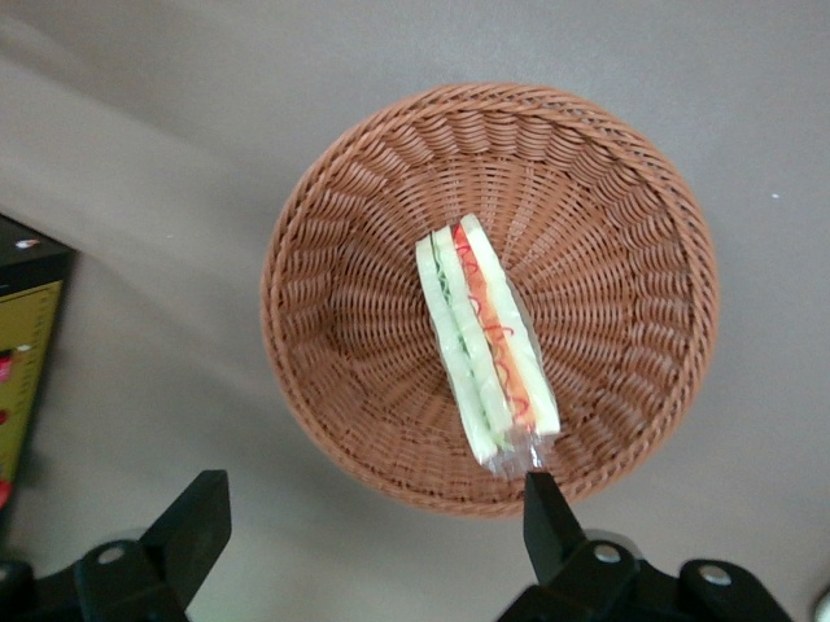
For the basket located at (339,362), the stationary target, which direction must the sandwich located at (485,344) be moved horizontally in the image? left
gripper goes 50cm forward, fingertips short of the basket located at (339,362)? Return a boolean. False
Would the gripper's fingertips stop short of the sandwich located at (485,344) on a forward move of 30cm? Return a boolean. False
